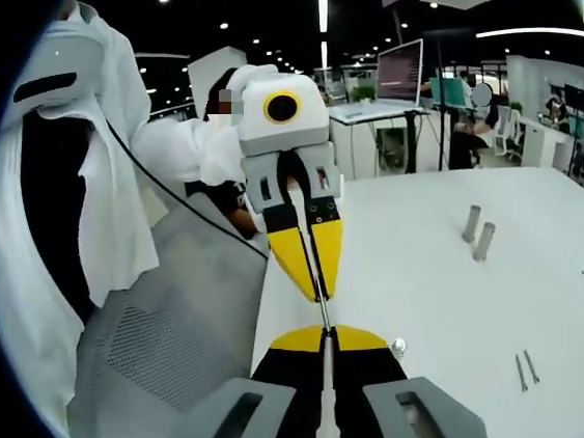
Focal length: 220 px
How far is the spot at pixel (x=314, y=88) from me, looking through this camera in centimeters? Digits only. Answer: 14.5
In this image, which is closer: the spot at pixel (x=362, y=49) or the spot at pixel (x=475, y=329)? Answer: spot at pixel (x=475, y=329)
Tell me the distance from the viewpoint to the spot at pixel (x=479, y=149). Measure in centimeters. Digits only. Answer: 157.0
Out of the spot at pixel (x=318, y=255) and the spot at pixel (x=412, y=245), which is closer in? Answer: spot at pixel (x=318, y=255)
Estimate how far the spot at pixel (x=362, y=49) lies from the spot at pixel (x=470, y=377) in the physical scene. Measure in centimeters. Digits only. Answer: 595.0
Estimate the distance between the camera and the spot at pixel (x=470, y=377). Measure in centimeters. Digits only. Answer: 12.4
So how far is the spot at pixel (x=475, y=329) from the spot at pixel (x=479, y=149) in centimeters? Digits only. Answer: 236.6
